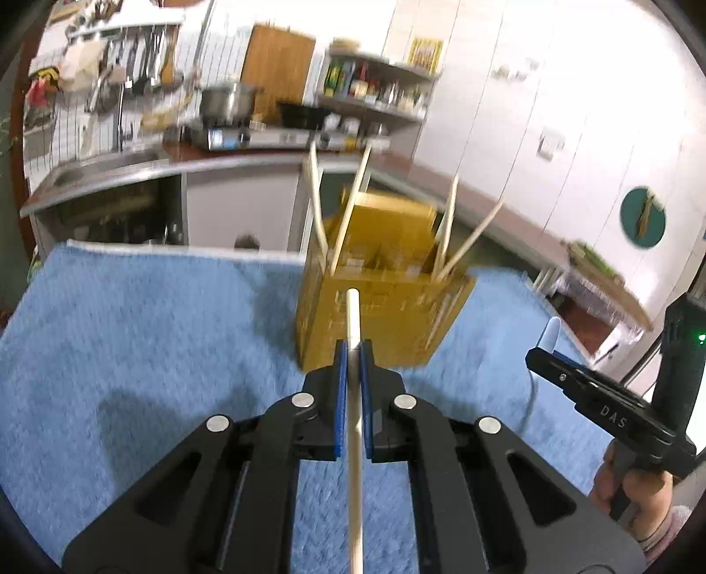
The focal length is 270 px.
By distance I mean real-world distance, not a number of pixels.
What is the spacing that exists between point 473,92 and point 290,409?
1873mm

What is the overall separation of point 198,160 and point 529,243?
125.3 centimetres

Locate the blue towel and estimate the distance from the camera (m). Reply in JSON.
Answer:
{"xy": [154, 335], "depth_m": 0.238}

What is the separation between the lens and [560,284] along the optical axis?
0.901 meters

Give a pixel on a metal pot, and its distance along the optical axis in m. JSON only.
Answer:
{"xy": [227, 102], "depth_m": 0.818}

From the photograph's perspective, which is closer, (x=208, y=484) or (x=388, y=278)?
(x=208, y=484)

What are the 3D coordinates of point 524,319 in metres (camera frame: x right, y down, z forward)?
(0.342, 0.074, 0.461)

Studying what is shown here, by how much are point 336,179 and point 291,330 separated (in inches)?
44.10

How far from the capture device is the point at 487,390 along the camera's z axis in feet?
0.978

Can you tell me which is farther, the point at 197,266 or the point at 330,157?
the point at 330,157

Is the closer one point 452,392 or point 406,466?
point 406,466

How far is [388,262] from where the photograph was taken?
11.69 inches

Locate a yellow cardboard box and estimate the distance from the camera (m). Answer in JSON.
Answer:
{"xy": [379, 318], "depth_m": 0.237}

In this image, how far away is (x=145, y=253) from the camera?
33.1 cm

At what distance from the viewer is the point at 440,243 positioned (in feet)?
0.913

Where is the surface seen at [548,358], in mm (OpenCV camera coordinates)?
(146, 58, 160)

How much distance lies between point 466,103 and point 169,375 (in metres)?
1.875

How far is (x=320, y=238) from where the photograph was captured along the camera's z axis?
231mm

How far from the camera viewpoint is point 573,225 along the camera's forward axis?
1145 millimetres

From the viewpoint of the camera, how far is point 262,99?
120.9cm
